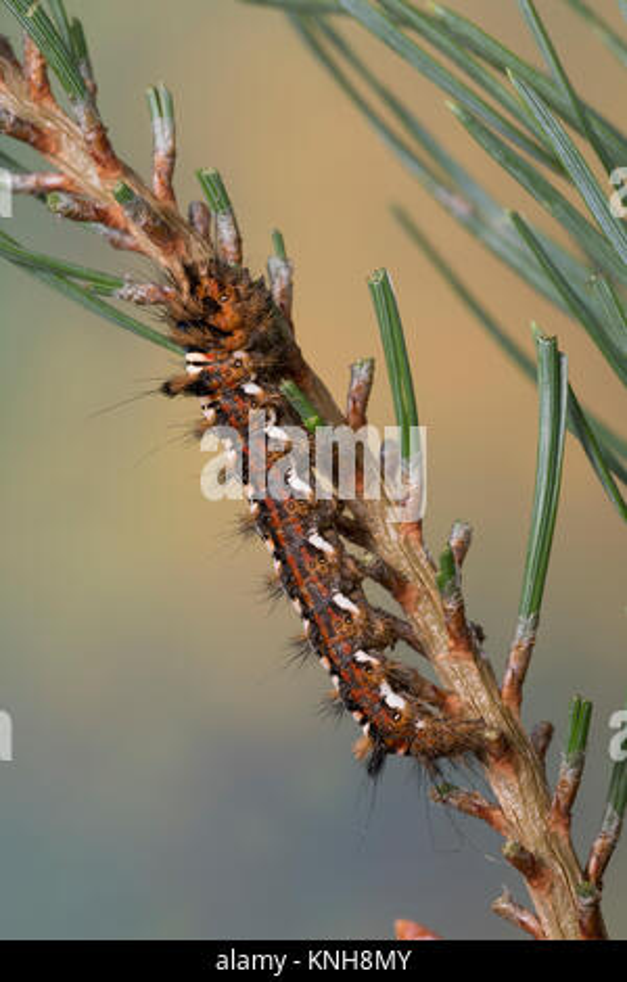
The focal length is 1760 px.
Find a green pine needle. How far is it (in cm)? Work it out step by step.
Pixel: (546, 471)
Opposite edges: (533, 617), (554, 339)
Apparent span = √((554 − 533)² + (617 − 339)²) = 279 px
Real span ≈ 2.1 cm
Depth = focal length × real span ÷ apparent span = 1760 × 2.1 ÷ 279 = 13.2 cm
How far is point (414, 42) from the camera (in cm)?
14.3
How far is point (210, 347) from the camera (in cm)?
16.2
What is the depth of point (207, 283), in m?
0.15
